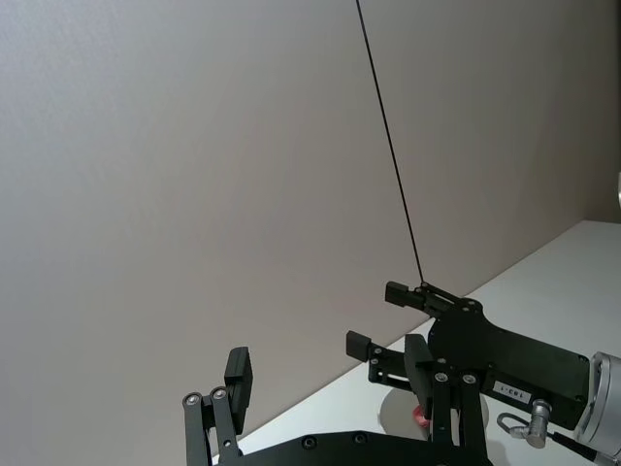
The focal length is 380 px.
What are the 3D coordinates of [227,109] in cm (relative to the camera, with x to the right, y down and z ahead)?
(-9.9, -15.1, 45.9)

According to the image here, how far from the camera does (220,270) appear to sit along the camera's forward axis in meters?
0.490

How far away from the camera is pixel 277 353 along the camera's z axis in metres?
0.549

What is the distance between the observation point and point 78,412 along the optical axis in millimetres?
439

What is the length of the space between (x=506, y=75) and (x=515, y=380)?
23.84 inches

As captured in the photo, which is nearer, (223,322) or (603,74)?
(223,322)

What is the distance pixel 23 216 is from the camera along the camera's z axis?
38.5cm

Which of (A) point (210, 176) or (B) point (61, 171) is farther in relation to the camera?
(A) point (210, 176)

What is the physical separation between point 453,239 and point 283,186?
1.090 feet

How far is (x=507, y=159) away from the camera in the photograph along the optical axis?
27.05 inches

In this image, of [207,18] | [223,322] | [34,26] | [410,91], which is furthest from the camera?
[410,91]

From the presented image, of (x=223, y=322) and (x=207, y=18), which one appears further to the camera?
(x=223, y=322)

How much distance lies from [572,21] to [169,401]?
924 mm

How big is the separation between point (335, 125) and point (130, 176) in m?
0.270

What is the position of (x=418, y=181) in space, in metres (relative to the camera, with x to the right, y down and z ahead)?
(0.174, -0.086, 0.608)

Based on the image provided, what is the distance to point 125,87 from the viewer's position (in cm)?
40.7

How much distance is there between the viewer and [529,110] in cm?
68.9

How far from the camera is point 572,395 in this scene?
0.678ft

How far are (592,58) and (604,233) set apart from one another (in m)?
0.341

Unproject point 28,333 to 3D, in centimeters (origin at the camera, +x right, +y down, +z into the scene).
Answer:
(-29.9, 10.5, 40.2)

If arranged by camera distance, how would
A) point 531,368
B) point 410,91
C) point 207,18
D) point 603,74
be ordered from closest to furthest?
point 531,368 → point 207,18 → point 410,91 → point 603,74

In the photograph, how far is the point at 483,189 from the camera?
674 millimetres

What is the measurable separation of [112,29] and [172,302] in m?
0.308
